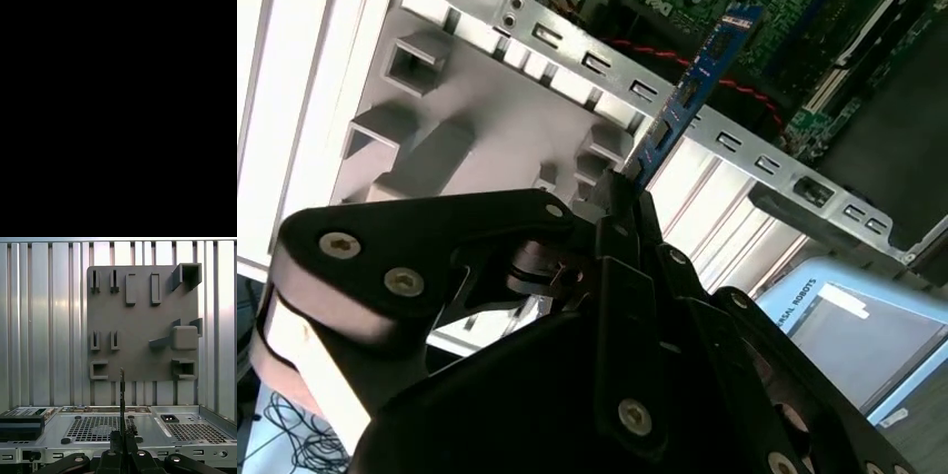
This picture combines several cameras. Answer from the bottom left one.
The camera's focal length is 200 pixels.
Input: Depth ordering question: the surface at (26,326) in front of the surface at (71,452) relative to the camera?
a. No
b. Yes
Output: a
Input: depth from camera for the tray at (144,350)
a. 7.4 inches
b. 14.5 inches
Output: b
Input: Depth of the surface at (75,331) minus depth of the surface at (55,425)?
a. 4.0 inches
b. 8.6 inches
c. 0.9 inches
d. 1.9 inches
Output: a
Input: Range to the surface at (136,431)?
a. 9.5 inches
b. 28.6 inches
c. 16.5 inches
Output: a
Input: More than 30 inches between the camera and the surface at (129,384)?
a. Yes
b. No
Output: b
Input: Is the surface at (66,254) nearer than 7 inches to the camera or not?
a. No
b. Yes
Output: a
